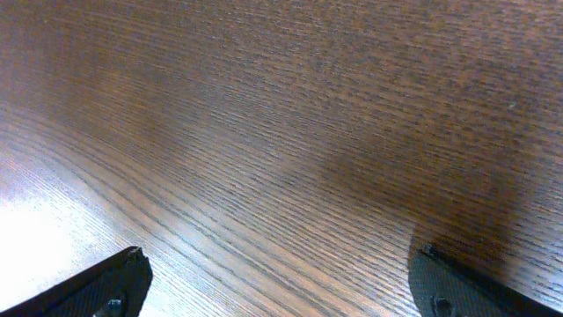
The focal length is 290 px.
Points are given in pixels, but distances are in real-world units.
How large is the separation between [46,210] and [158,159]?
14.1cm

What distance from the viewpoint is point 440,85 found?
84mm

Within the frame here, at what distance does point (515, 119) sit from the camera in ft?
0.251

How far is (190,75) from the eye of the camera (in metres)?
0.128

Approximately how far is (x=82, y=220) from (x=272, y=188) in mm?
154

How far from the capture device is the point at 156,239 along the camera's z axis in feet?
0.516

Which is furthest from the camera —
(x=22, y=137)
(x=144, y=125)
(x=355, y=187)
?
(x=22, y=137)

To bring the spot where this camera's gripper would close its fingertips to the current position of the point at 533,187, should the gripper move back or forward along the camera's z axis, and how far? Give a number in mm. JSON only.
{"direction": "back", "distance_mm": 18}

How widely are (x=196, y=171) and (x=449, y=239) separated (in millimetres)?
105

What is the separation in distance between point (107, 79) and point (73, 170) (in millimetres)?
74

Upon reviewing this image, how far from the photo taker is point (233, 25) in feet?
0.372

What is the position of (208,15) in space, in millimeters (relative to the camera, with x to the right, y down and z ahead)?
(-30, -59, 118)

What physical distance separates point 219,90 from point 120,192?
9.5 centimetres

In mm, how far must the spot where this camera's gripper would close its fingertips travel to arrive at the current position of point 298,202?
25

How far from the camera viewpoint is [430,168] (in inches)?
3.47

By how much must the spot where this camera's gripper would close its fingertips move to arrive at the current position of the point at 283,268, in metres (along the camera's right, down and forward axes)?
(0.002, 0.012, 0.025)

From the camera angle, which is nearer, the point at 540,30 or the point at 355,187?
the point at 540,30

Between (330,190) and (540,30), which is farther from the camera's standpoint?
(330,190)

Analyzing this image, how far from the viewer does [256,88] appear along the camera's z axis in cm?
11.3

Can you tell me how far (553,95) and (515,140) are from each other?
13 mm

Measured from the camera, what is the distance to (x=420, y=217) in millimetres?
92

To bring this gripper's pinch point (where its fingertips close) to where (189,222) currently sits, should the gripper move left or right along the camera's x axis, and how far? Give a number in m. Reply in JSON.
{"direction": "left", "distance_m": 0.044}

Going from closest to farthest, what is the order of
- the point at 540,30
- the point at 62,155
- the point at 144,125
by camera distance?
1. the point at 540,30
2. the point at 144,125
3. the point at 62,155

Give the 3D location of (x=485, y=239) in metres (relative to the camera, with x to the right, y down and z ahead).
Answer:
(0.061, 0.024, 0.084)

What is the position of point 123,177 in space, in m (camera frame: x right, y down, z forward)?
(-0.089, 0.011, 0.162)

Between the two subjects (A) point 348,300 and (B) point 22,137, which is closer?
(A) point 348,300

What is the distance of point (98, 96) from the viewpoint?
0.533 ft
